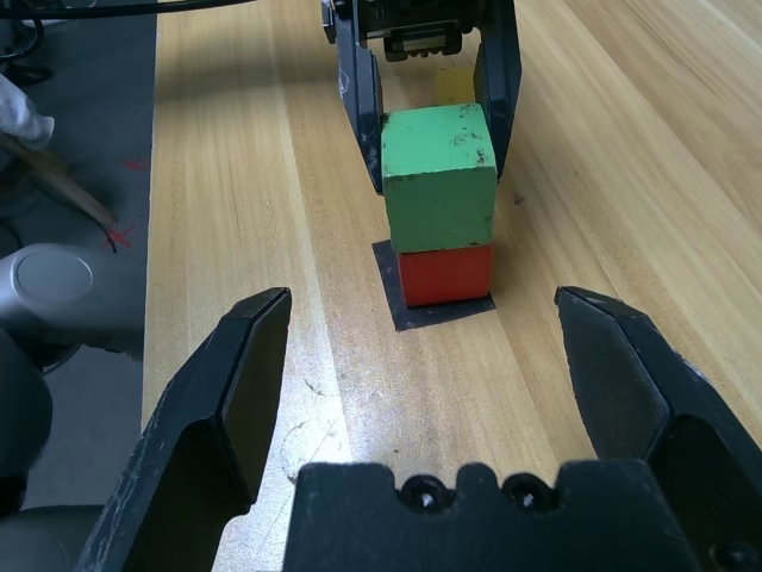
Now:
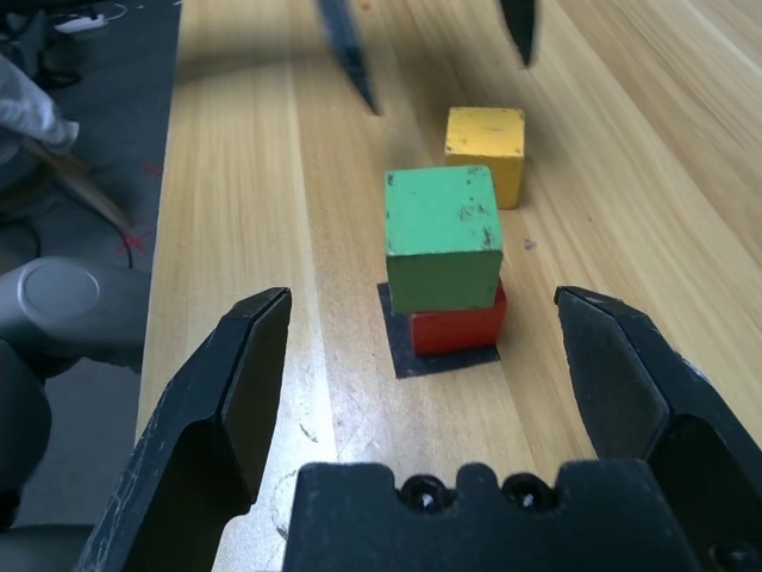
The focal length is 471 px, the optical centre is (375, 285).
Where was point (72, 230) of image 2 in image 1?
[54, 228]
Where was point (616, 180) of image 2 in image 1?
[599, 134]
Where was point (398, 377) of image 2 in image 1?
[397, 329]
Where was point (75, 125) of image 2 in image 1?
[51, 120]
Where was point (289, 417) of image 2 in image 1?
[294, 373]
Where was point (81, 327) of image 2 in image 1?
[75, 313]
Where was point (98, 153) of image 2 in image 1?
[76, 149]
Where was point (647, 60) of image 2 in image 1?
[624, 19]
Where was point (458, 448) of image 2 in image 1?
[459, 392]
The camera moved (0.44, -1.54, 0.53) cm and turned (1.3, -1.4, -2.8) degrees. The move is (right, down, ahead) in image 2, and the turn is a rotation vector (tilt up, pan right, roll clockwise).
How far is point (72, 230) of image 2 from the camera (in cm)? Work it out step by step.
In image 1: (54, 228)
Lens distortion: small
Corrected for the turn = (54, 228) rotated by (-1.3, 1.4, 2.8) degrees = (74, 225)
Shift in y = 225 - 230 = -5 px, too small to triangulate
Estimated depth ≈ 131.0 cm
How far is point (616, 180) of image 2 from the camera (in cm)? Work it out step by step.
In image 1: (599, 134)
Lens distortion: small
Corrected for the turn = (599, 134) rotated by (-1.3, 1.4, 2.8) degrees = (619, 155)
Shift in y = 155 - 180 = -25 px
Pixels from centre = 155 - 285 = -130 px
Depth = (focal length × move down - pixels from centre × move ahead) / shift = (471 × (-1.54) - (-130) × 0.53) / (-25) = (-725.34 - (-68.9)) / (-25) = -656.44 / (-25) = 26.3 cm
